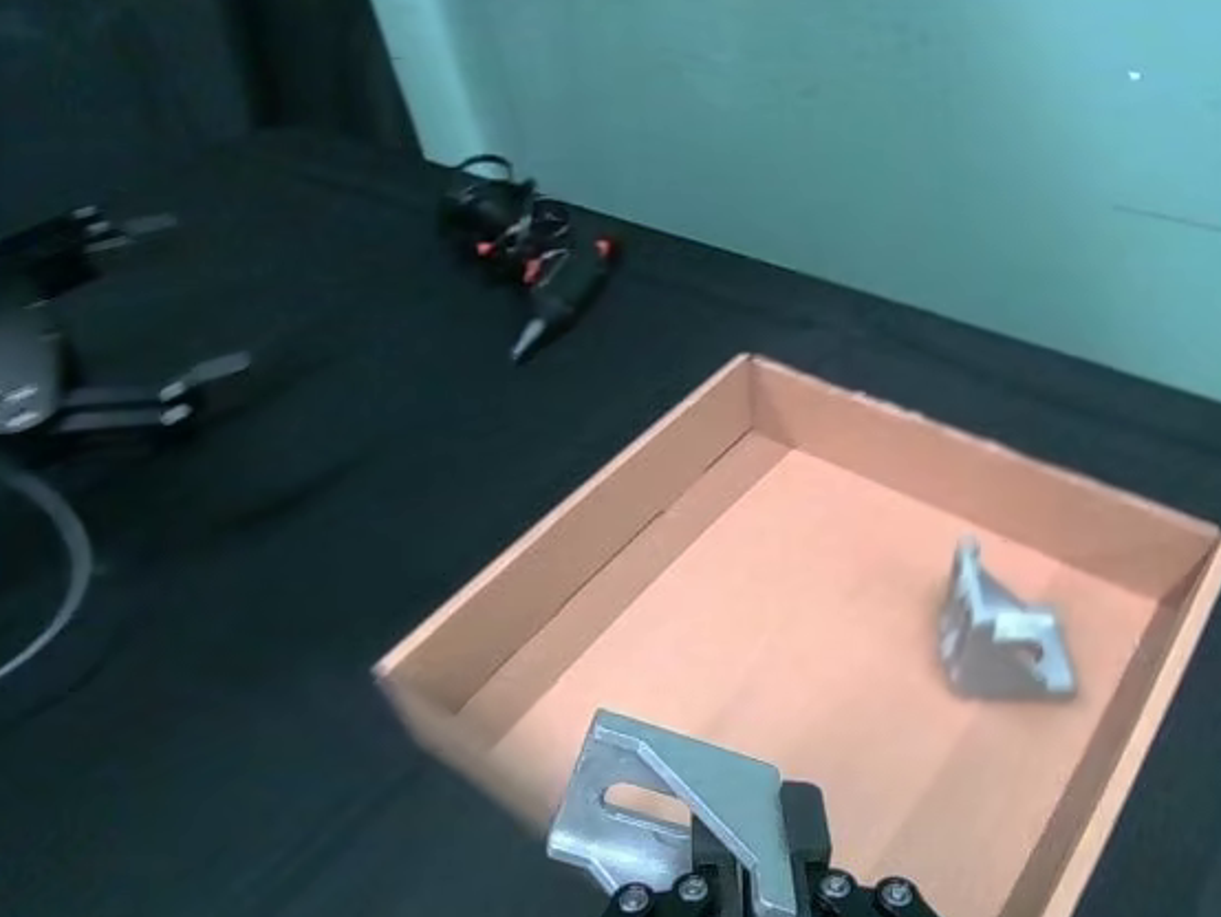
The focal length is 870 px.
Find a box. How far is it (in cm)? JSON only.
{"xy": [737, 587], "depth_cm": 33.4}
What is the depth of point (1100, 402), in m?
0.399
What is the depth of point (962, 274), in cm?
74.6
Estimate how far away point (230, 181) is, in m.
0.654
